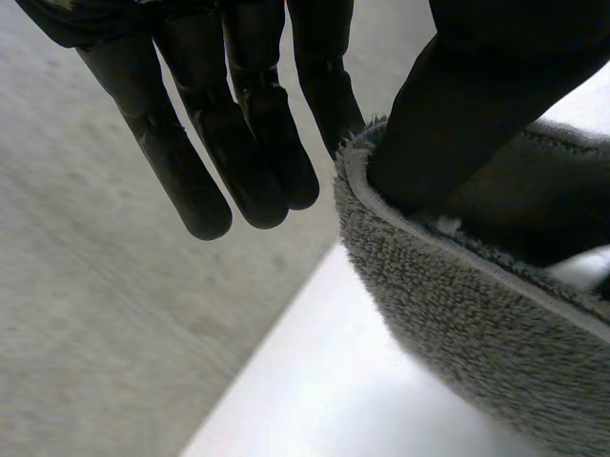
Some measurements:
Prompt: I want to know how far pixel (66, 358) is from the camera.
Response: Around 21.6 inches.

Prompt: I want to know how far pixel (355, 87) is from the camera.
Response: Around 35.5 inches.

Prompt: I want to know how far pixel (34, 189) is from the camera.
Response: Around 22.0 inches.

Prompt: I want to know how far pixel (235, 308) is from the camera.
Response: Around 26.8 inches.

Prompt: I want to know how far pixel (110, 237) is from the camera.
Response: Around 23.6 inches.

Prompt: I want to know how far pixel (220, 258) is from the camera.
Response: Around 26.8 inches.

